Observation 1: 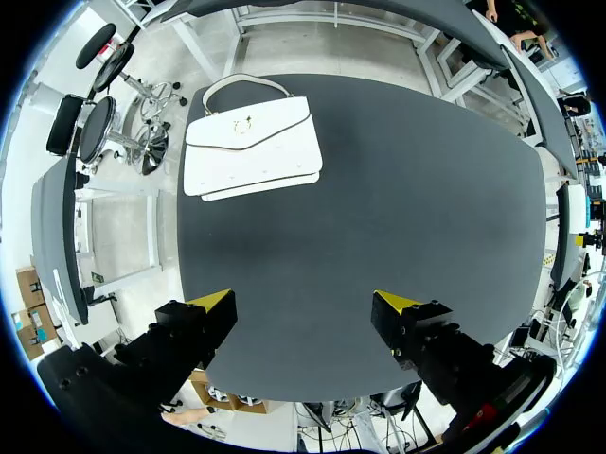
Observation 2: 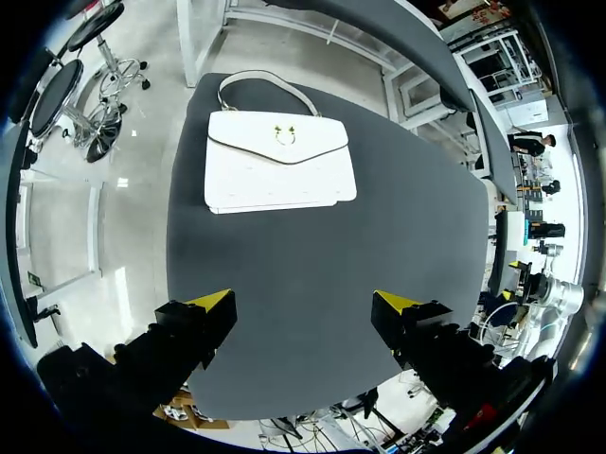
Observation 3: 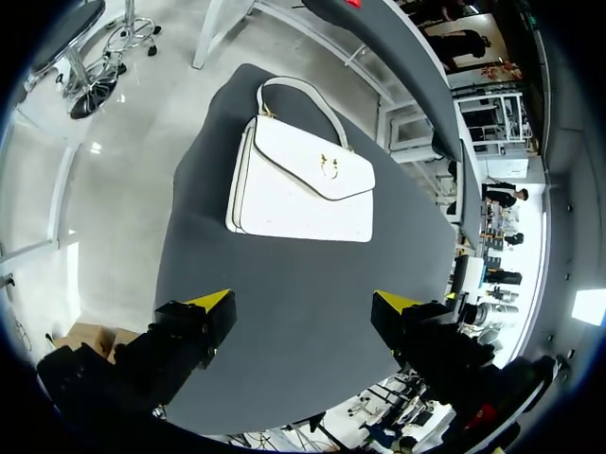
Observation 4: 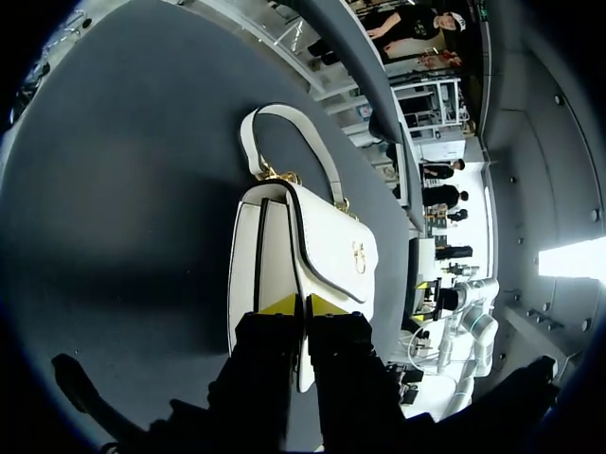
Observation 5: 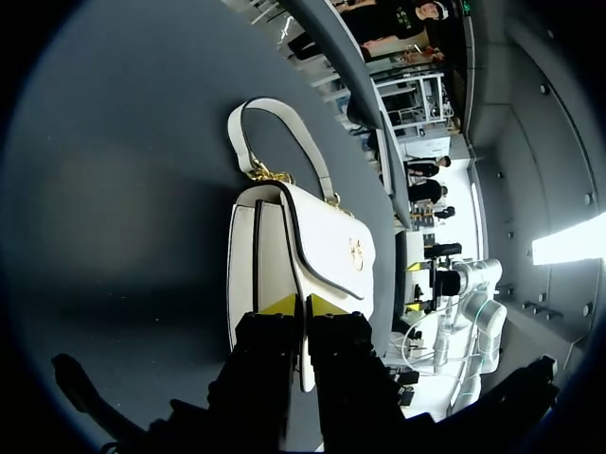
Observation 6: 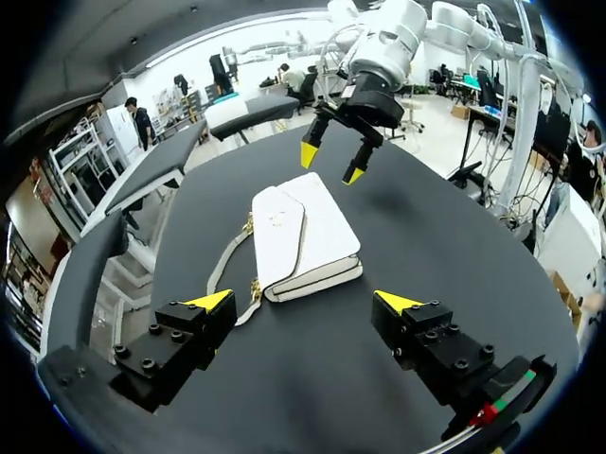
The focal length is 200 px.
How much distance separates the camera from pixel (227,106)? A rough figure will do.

Its depth is about 1276 mm.

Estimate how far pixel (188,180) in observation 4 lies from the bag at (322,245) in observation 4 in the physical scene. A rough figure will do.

Close to 106 mm.

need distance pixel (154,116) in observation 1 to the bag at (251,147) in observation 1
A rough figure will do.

It's about 1445 mm.

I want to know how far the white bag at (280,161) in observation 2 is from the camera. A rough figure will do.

The depth is 229 mm.

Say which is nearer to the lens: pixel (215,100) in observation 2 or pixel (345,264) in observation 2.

pixel (215,100) in observation 2

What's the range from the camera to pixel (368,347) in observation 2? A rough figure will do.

It's about 376 mm away.

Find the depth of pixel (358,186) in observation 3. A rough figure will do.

Maybe 263 mm.

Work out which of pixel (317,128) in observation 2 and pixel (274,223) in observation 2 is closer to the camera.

That's pixel (317,128) in observation 2.

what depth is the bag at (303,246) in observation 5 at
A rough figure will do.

Its depth is about 119 mm.

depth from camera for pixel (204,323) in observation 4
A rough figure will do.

Maybe 127 mm.

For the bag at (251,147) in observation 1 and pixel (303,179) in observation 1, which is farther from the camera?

I'd go with pixel (303,179) in observation 1.

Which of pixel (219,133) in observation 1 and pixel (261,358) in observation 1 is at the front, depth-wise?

That's pixel (219,133) in observation 1.

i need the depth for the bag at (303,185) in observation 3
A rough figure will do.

About 219 mm.

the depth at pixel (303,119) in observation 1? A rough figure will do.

Somewhere near 249 mm.

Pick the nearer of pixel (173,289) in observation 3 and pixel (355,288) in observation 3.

Pixel (173,289) in observation 3, I think.

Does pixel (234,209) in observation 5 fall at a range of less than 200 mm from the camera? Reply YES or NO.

YES.

